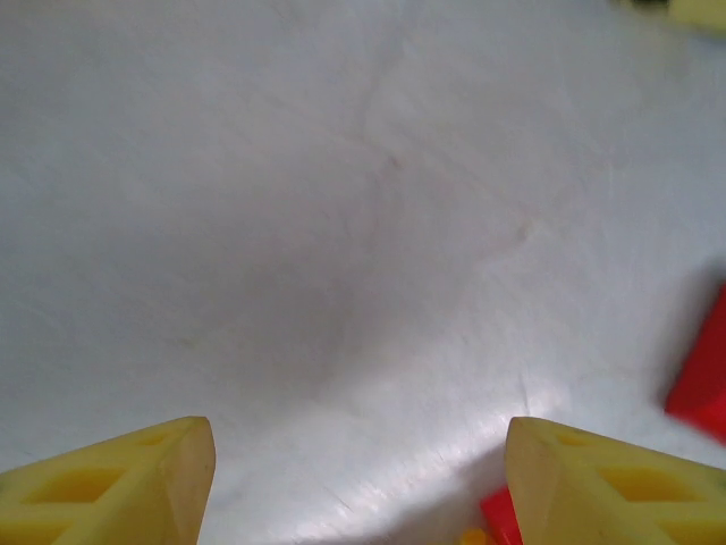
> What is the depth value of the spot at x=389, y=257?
16.1 cm
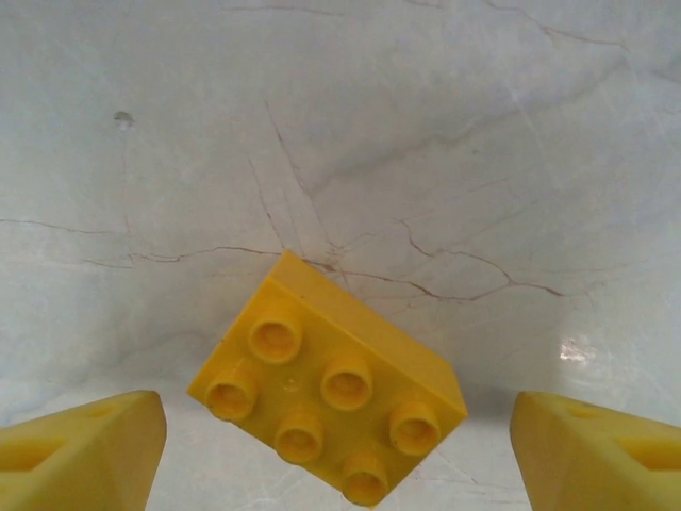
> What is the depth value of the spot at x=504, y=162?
8.5 cm
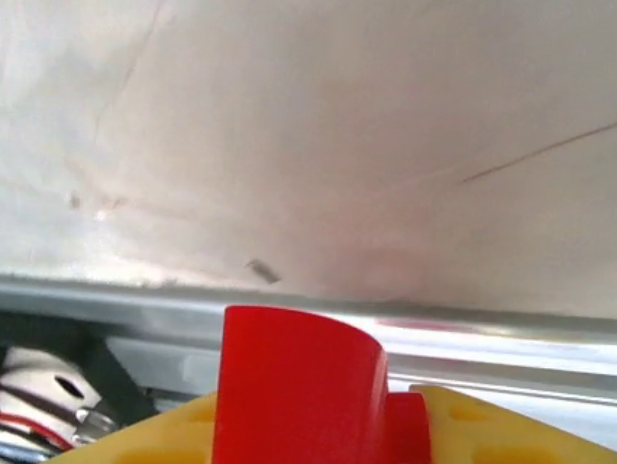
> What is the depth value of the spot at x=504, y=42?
6.3 cm
